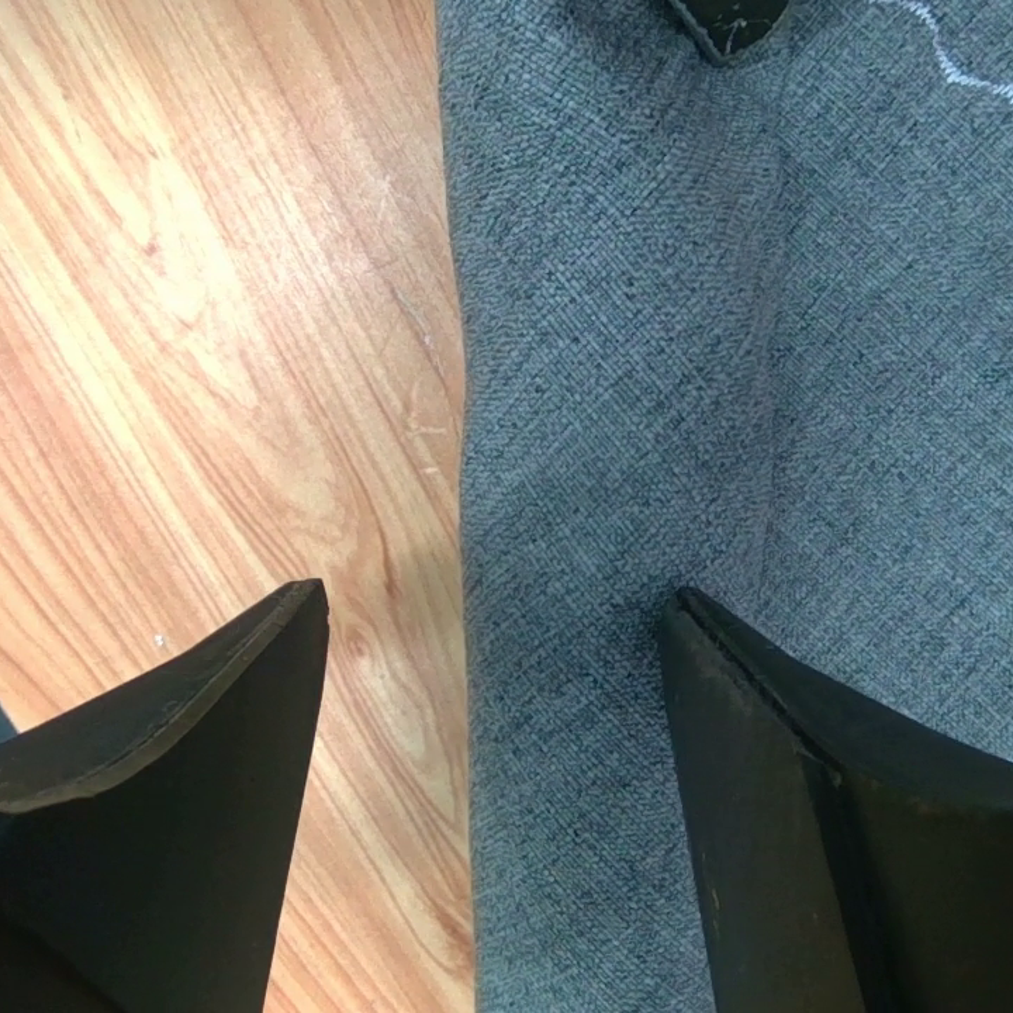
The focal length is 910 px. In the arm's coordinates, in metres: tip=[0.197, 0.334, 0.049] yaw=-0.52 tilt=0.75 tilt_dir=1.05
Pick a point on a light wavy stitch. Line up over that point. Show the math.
Light wavy stitch: pixel (957, 75)
Spot straight below the gripper: (488, 607)
Error right in the image ≈ 0.086 m
Error up in the image ≈ 0.092 m
Image right, in the arm's axes = (cos(yaw), sin(yaw)) = (cos(-0.52), sin(-0.52)) = (0.868, -0.497)
Image up, in the arm's axes = (-sin(yaw), cos(yaw)) = (0.497, 0.868)
Move = error right · image right + error up · image up = 0.086 · (0.868, -0.497) + 0.092 · (0.497, 0.868) = (0.120, 0.037) m
Goal = tip + move = (0.197, 0.334) + (0.120, 0.037) = (0.317, 0.371) m
Length of the move = √(0.120² + 0.037²) = 0.126 m
Lined up before moving (within 0.02 m)? 0.126 ≥ 0.02, so no
